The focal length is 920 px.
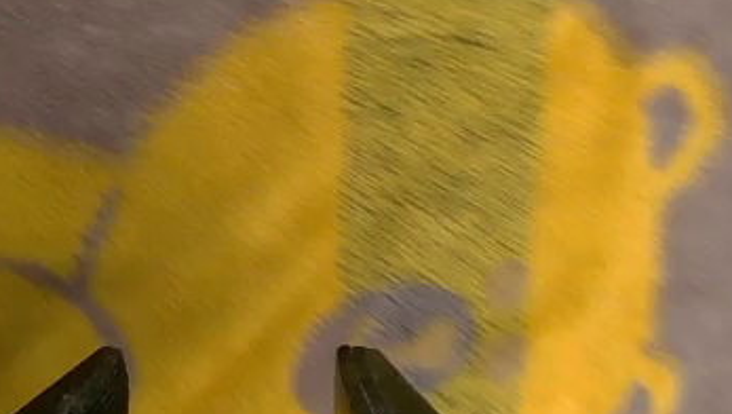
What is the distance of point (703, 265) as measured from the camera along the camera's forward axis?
247mm

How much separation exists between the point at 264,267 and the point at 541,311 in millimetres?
76

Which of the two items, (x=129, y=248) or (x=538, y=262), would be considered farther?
(x=538, y=262)

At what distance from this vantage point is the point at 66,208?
15.3 centimetres

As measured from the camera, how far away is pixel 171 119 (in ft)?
0.516

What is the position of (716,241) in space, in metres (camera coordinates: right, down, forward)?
(0.090, 0.009, 0.246)

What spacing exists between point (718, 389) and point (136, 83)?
0.645 feet

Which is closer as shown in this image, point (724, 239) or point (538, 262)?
point (538, 262)

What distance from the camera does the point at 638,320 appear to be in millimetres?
240

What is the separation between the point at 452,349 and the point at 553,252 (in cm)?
3.3

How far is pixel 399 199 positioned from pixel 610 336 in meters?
0.081

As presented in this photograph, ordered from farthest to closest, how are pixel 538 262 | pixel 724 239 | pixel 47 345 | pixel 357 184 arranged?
pixel 724 239 > pixel 538 262 > pixel 357 184 > pixel 47 345

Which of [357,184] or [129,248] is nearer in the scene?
[129,248]

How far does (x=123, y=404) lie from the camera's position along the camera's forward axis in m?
0.135

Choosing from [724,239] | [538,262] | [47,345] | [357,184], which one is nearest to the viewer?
[47,345]

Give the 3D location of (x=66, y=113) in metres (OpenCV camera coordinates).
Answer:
(-0.050, -0.015, 0.147)

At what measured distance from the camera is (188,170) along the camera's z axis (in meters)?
0.162

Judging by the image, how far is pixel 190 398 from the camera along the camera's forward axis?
0.178 m

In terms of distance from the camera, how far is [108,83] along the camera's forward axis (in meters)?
0.150

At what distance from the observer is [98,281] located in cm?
16.0

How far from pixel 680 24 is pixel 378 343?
9.8cm

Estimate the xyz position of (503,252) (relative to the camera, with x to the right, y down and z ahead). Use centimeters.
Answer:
(3.0, 1.0, 20.9)

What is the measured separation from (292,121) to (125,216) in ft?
0.116
